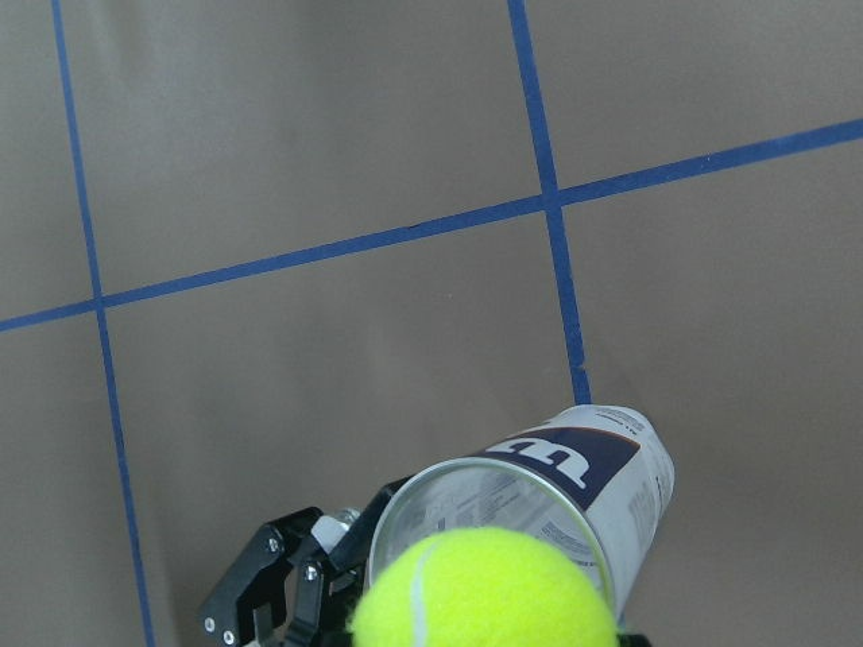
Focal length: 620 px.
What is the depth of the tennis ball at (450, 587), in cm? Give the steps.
Physical size: about 5.1 cm
Edges: (371, 587), (592, 587)
Apparent size = 592 - 371 = 221 px
Depth = focal length * physical size / apparent size = 620 * 5.1 / 221 = 14.3 cm
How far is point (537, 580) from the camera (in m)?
0.134
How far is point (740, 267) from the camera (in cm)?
34.2
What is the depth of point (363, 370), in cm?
44.1
